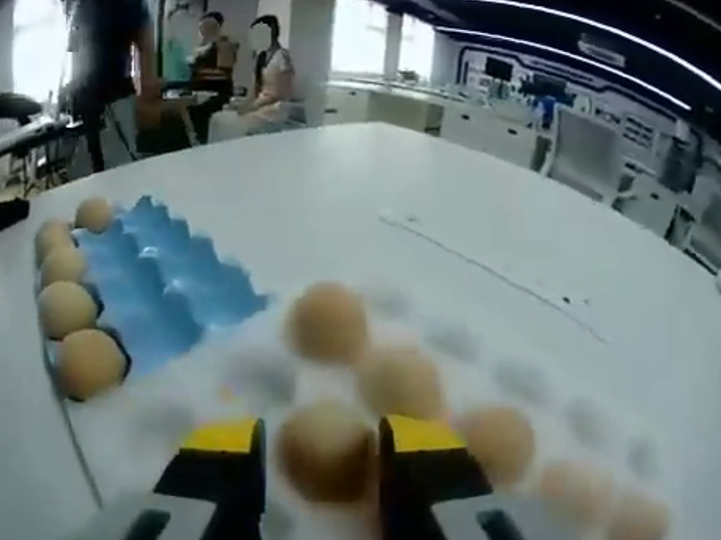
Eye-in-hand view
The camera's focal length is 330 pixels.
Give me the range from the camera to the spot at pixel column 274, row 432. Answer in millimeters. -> The spot at pixel column 274, row 432 sits 128 mm from the camera.
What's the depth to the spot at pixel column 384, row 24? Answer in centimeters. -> Looking through the camera, the spot at pixel column 384, row 24 is about 519.1 cm away.
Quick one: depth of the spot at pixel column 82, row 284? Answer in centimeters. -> Measured from the camera, the spot at pixel column 82, row 284 is 16.5 cm away.
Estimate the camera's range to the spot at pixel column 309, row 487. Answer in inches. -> Relative to the camera, the spot at pixel column 309, row 487 sits at a depth of 4.2 in.
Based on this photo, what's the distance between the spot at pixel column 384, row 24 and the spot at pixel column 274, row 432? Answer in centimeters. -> The actual distance between the spot at pixel column 384, row 24 and the spot at pixel column 274, row 432 is close to 705.1 cm.
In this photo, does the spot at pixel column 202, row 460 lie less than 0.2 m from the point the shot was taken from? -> yes
